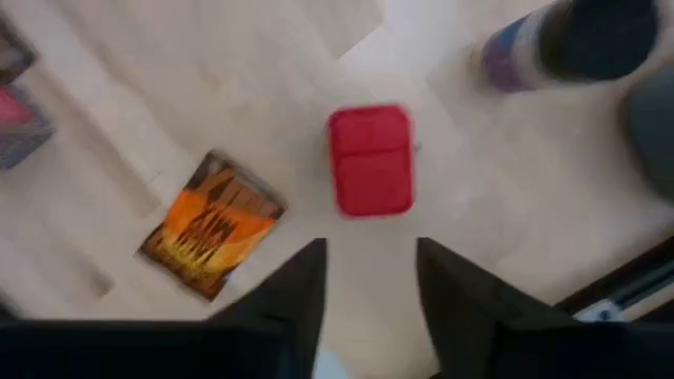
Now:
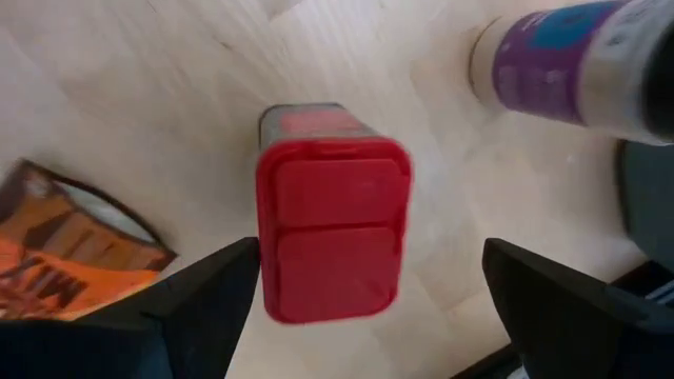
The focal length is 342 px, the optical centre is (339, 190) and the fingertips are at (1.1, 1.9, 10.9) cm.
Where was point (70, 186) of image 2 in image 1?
[232, 164]
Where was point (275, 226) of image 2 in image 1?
[338, 153]
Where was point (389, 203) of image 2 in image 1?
[397, 137]
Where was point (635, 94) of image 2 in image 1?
[534, 59]
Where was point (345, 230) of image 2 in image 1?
[374, 154]
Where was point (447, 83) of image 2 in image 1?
[457, 86]
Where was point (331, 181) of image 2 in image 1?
[364, 126]
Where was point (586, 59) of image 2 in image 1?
[513, 47]
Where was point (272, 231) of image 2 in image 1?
[336, 155]
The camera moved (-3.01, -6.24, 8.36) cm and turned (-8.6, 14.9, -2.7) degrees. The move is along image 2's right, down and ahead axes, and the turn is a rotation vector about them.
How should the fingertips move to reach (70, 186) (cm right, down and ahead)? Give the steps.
Same point in image 1: (232, 164)
Lens distortion: small
With the camera's turn undone = (232, 164) rotated by (8.6, -14.9, 2.7) degrees = (121, 96)
Disparity in y = 96 − 186 = -90 px
Pixels from centre = 96 − 190 = -94 px
Depth = (focal length × move down − pixels from centre × move ahead) ÷ disparity = (342 × (-6.24) − (-94) × 8.36) ÷ (-90) = (-2134.08 − (-785.84)) ÷ (-90) = -1348.24 ÷ (-90) = 15.0 cm
Right of the camera ≈ -12.0 cm
Down from the camera ≈ -0.2 cm
Offset = (right, down, depth) − fingertips = (-12.0, -0.2, 15.0) − (1.1, 1.9, 10.9) = (-13.1, -2.1, 4.1) cm
Between the fingers? no
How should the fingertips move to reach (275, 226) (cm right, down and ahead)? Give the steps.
Same point in image 1: (338, 153)
Lens distortion: small
With the camera's turn undone = (338, 153) rotated by (8.6, -14.9, 2.7) degrees = (249, 95)
Disparity in y = 95 − 226 = -131 px
Pixels from centre = 95 − 190 = -95 px
Depth = (focal length × move down − pixels from centre × move ahead) ÷ disparity = (342 × (-6.24) − (-95) × 8.36) ÷ (-131) = (-2134.08 − (-794.2)) ÷ (-131) = -1339.88 ÷ (-131) = 10.2 cm
Right of the camera = (x − centre x) × depth ÷ focal length = (275 − 339) × 10.2 ÷ 342 = -1.9 cm
Down from the camera = (y − centre y) × depth ÷ focal length = (226 − 190) × 10.2 ÷ 342 = 1.1 cm
Offset = (right, down, depth) − fingertips = (-1.9, 1.1, 10.2) − (1.1, 1.9, 10.9) = (-3.0, -0.8, -0.7) cm
Between the fingers? maybe
